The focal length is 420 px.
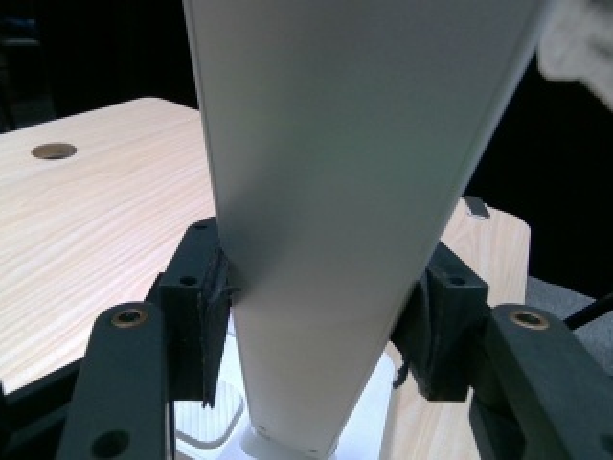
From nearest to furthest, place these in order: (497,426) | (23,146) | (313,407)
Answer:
(497,426)
(313,407)
(23,146)

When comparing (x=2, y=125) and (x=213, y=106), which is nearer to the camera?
(x=213, y=106)

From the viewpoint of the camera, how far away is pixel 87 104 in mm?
1514

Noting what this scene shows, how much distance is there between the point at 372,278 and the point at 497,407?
0.098ft

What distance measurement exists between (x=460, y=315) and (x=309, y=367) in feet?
0.183

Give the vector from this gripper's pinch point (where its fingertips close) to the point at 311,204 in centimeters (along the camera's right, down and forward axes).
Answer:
(0.1, -1.2, -4.2)

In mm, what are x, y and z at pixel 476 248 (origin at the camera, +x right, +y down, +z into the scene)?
(175, 19, 448)

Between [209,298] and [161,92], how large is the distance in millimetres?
1535

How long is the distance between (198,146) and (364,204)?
0.518 meters

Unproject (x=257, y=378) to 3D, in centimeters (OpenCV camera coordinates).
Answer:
(-1.8, 5.4, 15.0)

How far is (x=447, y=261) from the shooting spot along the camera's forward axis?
8.8 cm

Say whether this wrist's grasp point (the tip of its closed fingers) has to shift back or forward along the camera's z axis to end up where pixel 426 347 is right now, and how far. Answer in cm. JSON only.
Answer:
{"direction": "back", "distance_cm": 3.1}

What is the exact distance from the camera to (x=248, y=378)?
6.15 inches

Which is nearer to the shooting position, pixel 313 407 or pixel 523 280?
pixel 313 407

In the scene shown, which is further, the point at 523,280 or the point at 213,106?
the point at 523,280

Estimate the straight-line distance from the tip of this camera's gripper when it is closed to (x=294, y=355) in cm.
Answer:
2.9

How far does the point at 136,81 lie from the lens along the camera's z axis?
1414mm

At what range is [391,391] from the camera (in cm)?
26.8

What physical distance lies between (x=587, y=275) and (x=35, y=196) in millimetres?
1274

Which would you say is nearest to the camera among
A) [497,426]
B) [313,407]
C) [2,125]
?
[497,426]

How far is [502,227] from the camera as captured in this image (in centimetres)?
50.1

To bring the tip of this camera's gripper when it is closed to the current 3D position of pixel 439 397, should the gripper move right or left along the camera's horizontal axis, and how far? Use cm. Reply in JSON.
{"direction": "right", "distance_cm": 2.7}

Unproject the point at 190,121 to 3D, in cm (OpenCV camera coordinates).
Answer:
(-17.8, -16.6, 62.2)

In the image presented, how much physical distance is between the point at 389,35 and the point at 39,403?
72mm

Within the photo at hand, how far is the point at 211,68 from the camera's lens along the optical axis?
2.25 inches

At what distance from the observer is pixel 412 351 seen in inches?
3.50

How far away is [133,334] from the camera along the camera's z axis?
0.064m
